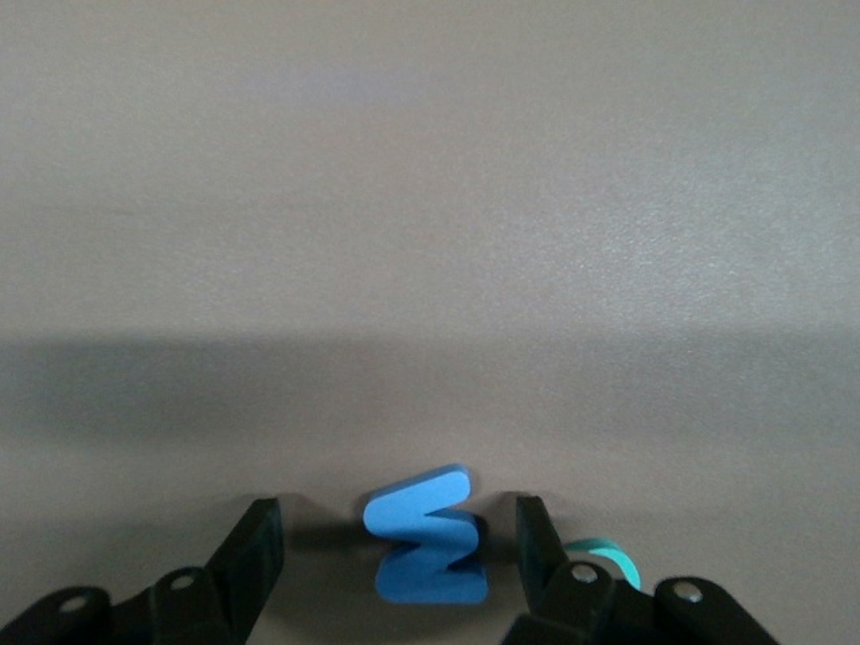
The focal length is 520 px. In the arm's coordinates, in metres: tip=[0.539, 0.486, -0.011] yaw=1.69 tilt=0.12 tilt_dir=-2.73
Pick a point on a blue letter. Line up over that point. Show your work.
Blue letter: pixel (427, 551)
Spot straight below the gripper: (398, 513)
Offset right in the picture ≈ 0.009 m
Offset up in the picture ≈ -0.006 m
Picture right, in the arm's axes = (cos(yaw), sin(yaw)) = (cos(1.69), sin(1.69)) = (-0.119, 0.993)
Picture up, in the arm's axes = (-sin(yaw), cos(yaw)) = (-0.993, -0.119)
Move = offset right × picture right + offset up × picture up = 0.009 × (-0.119, 0.993) + (-0.006) × (-0.993, -0.119) = (0.005, 0.010) m
Goal = tip + move = (0.539, 0.486) + (0.005, 0.010) = (0.544, 0.496) m
Distance to move = √(0.005² + 0.010²) = 0.011 m
Already lined up (within 0.02 m)? 0.011 < 0.02, so yes
